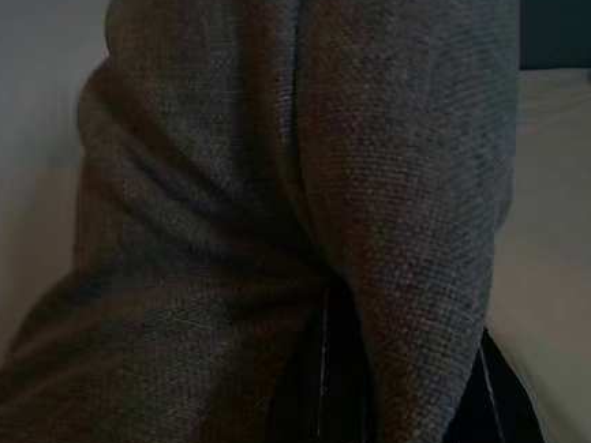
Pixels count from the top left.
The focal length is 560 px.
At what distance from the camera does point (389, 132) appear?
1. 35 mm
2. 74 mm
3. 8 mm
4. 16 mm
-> 2.
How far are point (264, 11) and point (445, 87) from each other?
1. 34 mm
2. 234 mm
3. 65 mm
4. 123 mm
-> 1.
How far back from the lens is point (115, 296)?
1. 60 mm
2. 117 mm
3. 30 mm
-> 2.
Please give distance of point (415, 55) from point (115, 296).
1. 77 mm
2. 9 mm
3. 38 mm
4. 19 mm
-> 1.
